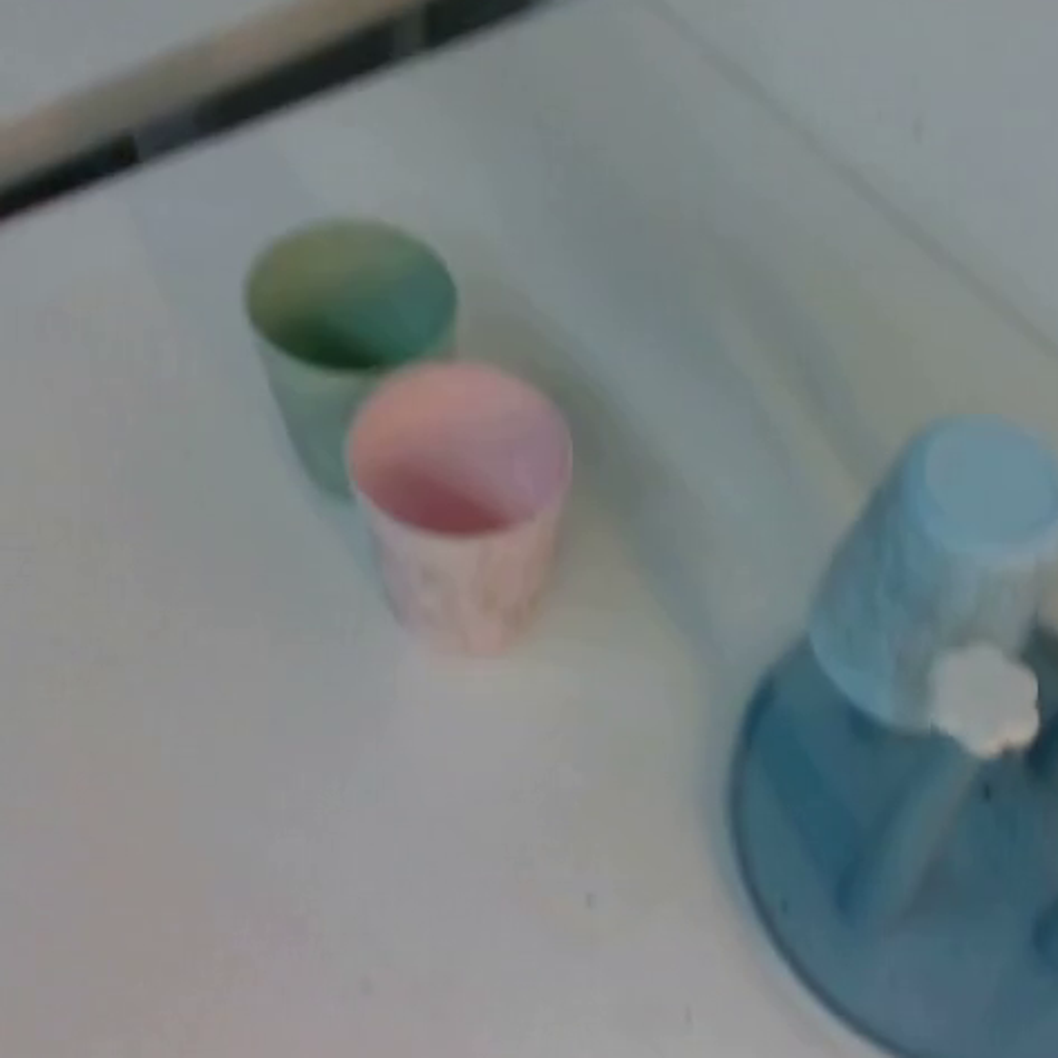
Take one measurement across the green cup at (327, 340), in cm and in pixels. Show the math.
Actual size ≈ 8.3 cm
Opposite edges: (279, 408), (404, 236)
Size in the image = sqrt((404 - 279)^2 + (408 - 236)^2) = 213 px
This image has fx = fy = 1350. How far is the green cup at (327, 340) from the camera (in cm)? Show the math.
Distance = focal length * actual size / size in the image = 1350 * 8.3 / 213 = 52.6 cm
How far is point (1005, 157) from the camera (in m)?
0.66
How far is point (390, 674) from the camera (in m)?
0.52
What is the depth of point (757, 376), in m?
0.64
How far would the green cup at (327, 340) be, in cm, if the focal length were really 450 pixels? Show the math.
Distance = focal length * actual size / size in the image = 450 * 8.3 / 213 = 17.5 cm
